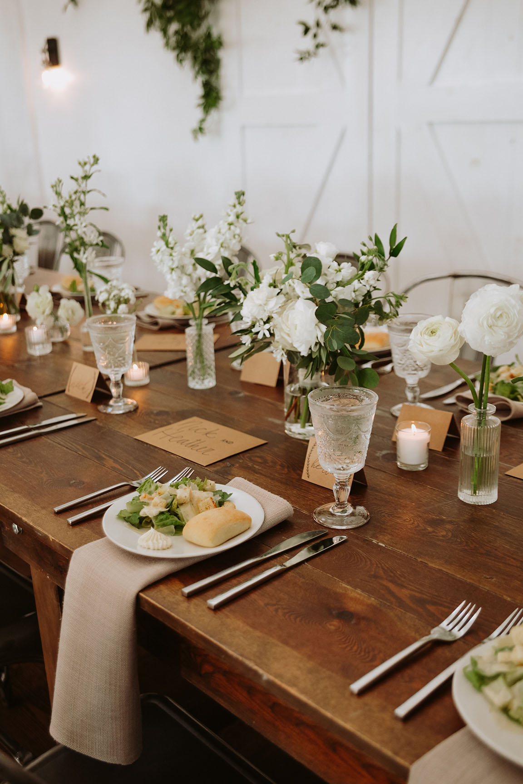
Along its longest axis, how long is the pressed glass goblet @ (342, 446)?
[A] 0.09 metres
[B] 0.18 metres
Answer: [B] 0.18 metres
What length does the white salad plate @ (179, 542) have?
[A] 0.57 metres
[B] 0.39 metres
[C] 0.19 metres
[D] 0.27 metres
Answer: [C] 0.19 metres
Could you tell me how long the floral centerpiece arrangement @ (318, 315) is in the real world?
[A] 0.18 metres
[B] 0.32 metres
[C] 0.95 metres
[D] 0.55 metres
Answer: [B] 0.32 metres
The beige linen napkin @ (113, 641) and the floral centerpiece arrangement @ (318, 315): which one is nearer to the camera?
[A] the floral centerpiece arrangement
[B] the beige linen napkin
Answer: [B] the beige linen napkin
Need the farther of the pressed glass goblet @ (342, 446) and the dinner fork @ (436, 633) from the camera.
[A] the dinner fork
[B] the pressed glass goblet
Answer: [B] the pressed glass goblet
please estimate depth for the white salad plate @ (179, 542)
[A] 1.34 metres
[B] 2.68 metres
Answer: [A] 1.34 metres
